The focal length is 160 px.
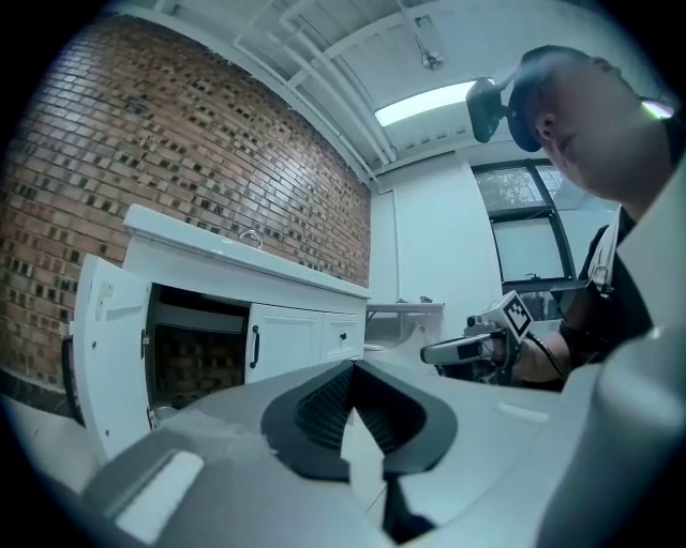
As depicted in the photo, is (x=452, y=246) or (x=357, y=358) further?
(x=452, y=246)

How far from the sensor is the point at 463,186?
4.752 ft

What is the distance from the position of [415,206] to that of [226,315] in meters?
2.030

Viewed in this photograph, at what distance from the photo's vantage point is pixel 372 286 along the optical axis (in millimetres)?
1851

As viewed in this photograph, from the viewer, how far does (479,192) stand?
1.330 metres

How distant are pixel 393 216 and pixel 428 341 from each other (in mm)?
1495

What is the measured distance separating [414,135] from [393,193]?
88.9cm

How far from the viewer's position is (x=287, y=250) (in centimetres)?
104.7

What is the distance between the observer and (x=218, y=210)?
696 mm

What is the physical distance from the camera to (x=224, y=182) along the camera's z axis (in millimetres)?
716

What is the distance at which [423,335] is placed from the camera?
1.044m

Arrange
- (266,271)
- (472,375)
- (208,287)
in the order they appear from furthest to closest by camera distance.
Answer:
(266,271), (208,287), (472,375)

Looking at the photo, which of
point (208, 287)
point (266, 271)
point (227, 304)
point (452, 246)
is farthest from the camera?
point (452, 246)

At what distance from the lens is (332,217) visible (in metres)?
1.466

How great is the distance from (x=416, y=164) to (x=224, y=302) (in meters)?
2.566

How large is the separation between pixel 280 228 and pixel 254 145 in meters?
0.642

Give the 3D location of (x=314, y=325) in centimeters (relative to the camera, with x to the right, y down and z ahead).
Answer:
(-12.3, 19.9, 60.9)

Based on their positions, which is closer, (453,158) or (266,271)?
(266,271)

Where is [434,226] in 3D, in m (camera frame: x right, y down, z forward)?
(0.951, -0.527, 1.571)

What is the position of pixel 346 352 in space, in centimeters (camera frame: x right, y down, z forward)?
(0.3, 38.6, 75.7)

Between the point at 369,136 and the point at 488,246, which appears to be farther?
the point at 369,136

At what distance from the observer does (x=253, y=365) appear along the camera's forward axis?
1.271ft

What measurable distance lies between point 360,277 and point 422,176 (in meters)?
1.557
